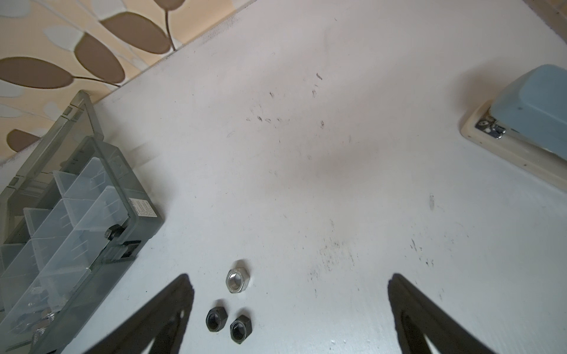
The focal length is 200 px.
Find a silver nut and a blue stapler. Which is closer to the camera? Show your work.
Silver nut: at (237, 278), depth ≈ 24.1 cm
Blue stapler: at (516, 126), depth ≈ 15.4 cm
Compare the depths: 15.4 < 24.1
Answer: blue stapler
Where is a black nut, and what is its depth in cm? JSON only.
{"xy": [241, 327], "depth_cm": 22.6}
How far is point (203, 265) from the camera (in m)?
0.26
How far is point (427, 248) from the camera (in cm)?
18.9
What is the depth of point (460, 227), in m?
0.18
